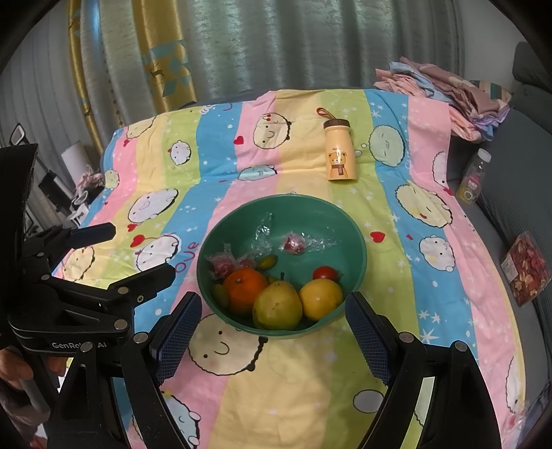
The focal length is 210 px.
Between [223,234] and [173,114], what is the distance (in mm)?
501

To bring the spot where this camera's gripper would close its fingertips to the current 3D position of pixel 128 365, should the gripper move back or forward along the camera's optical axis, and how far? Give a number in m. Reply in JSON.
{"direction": "back", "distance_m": 0.076}

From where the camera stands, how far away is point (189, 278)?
0.332 meters

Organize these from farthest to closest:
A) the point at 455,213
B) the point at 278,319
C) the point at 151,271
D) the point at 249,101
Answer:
1. the point at 249,101
2. the point at 455,213
3. the point at 278,319
4. the point at 151,271

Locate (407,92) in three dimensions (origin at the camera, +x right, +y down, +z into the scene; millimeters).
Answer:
(366, -395, 397)

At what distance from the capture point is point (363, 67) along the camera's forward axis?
2.250 ft

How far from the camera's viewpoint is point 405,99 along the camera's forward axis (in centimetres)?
38.9

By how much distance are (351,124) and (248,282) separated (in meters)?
0.436

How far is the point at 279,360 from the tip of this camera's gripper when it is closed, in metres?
0.146

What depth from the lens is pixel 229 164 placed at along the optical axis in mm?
552

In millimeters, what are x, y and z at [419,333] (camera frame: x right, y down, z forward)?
(195, 130, 215)

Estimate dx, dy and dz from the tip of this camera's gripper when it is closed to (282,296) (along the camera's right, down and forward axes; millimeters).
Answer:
(7, 25, 85)

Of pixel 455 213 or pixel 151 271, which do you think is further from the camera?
pixel 455 213

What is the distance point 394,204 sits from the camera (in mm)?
396

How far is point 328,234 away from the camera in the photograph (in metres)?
0.313

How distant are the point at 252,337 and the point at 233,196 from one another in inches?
12.67

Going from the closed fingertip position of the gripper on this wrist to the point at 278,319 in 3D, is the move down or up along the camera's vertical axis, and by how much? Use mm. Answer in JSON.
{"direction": "down", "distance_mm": 46}

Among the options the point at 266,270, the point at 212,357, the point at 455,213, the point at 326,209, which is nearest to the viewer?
the point at 212,357

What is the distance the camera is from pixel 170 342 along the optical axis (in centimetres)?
7.4

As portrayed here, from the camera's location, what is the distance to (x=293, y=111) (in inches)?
18.31

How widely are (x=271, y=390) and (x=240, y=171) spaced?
50.9 centimetres

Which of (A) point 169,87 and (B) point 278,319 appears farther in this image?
(A) point 169,87

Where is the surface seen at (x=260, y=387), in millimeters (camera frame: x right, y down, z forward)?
(-16, 174, 201)

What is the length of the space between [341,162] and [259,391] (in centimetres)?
43.3

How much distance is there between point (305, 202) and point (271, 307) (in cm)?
16.6

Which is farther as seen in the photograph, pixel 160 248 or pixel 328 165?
pixel 328 165

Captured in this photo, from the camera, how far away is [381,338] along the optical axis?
2.91 inches
